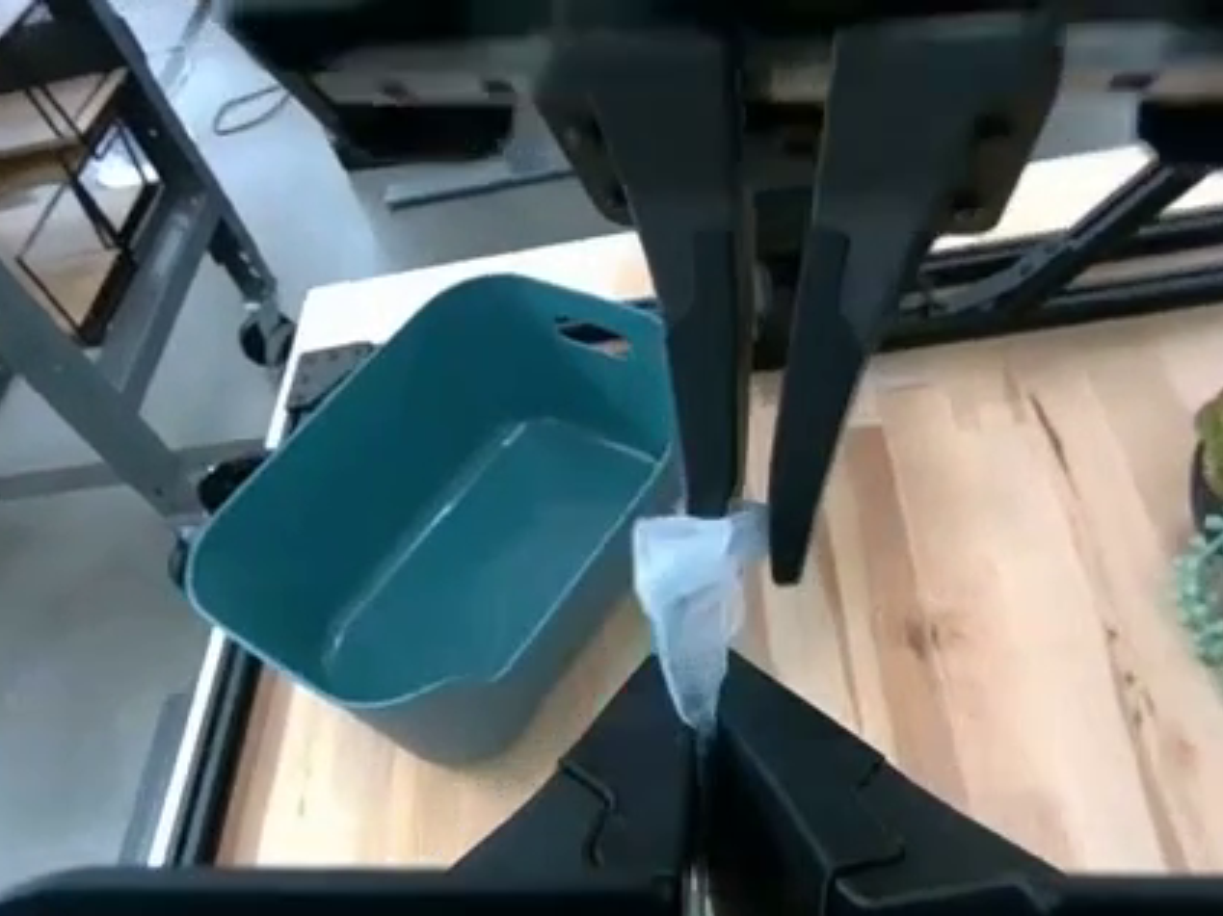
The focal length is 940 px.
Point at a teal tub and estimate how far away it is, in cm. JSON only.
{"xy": [409, 564], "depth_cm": 62.6}
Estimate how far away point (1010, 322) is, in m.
0.64
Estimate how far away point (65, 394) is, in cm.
140.1
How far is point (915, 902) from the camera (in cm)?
5.0
